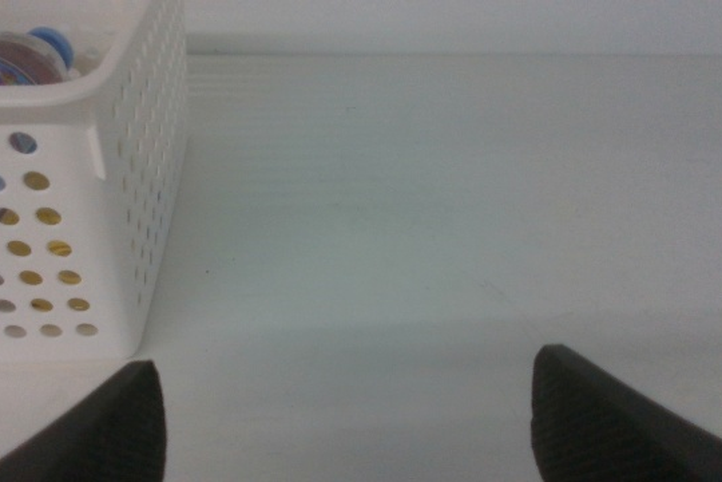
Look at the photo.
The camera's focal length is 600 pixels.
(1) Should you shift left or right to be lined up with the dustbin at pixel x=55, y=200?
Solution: left
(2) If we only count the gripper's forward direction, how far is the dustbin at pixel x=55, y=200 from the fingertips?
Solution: 11.7 cm
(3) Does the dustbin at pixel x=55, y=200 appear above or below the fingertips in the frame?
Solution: above
